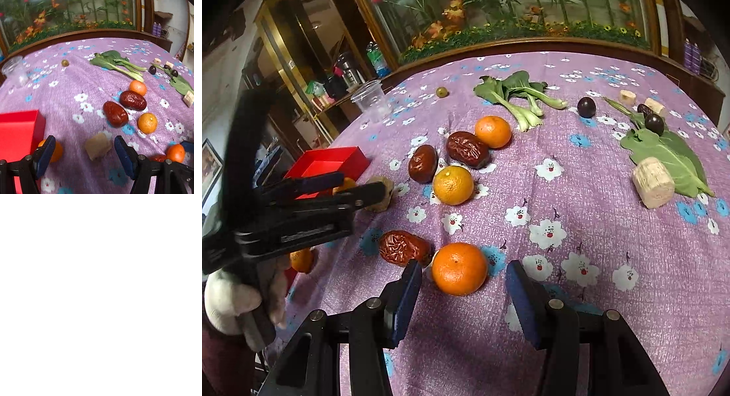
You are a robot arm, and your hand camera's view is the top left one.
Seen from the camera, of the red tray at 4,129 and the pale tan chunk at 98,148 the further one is the red tray.
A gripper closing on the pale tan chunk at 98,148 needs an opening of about 3.1 cm.
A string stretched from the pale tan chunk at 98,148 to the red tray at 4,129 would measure 20.1 cm.
